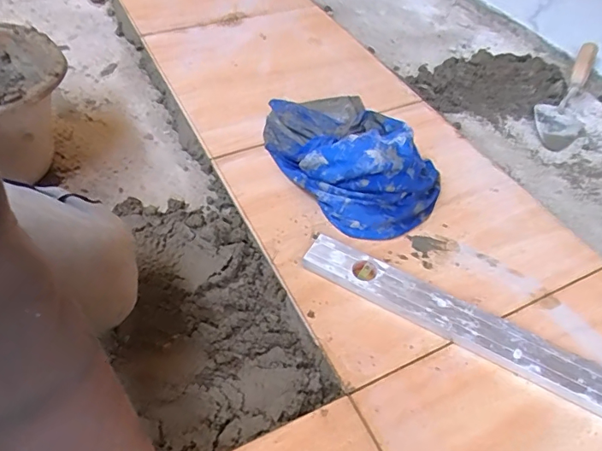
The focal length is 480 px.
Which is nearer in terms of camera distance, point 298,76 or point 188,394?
point 188,394

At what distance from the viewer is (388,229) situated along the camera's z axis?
0.62 meters

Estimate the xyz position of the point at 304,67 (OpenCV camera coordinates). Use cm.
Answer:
(0.7, -30.1, 91.0)

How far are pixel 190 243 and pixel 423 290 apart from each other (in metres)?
0.30

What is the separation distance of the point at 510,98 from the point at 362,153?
44.0 centimetres

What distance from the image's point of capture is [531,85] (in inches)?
35.92

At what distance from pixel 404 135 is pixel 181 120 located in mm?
379

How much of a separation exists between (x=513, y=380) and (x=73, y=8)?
3.747 feet

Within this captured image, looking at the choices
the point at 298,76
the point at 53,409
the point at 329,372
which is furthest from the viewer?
the point at 298,76

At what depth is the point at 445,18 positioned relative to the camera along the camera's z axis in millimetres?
1182

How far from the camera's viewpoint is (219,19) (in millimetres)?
1032

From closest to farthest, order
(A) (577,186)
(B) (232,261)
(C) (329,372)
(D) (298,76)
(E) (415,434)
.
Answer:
(E) (415,434), (C) (329,372), (B) (232,261), (A) (577,186), (D) (298,76)

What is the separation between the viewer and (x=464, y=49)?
1028mm

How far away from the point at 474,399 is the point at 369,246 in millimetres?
217

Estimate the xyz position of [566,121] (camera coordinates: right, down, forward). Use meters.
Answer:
(0.481, -0.188, 0.869)

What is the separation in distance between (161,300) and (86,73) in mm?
564

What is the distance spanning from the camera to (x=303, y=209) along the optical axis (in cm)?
66.1

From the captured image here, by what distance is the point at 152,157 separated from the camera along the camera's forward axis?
0.76m

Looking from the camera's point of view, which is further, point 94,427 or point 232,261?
point 232,261

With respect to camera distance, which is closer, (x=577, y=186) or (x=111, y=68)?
(x=577, y=186)

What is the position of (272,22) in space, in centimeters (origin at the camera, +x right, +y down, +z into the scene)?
(-6.0, -42.7, 100.7)

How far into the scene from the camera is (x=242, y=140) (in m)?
0.75

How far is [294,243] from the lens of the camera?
0.61 metres
